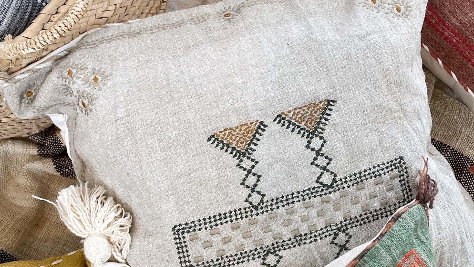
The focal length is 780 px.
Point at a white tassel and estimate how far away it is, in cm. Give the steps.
Position in the image: (95, 222)
Edges: (66, 186), (126, 259)
Size in pixels = √((126 − 66)² + (259 − 186)²) = 94 px
True size ≈ 8.2 cm
Distance = focal length × true size / size in pixels = 780 × 8.2 / 94 = 68.0 cm
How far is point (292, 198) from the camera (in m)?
0.678
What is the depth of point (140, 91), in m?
0.681
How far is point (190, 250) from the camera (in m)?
0.670
